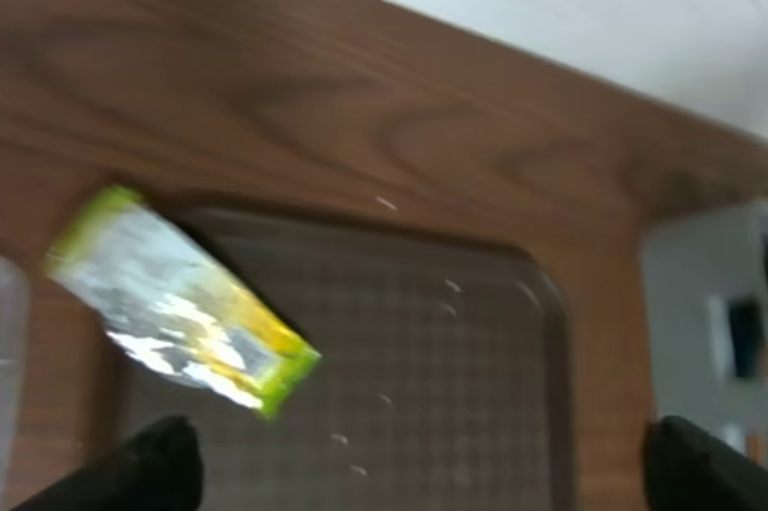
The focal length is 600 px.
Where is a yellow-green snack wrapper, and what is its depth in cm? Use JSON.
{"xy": [189, 321], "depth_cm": 28.4}
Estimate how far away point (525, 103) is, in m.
0.485
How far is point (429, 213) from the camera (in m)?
0.411
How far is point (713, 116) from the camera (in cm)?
61.6
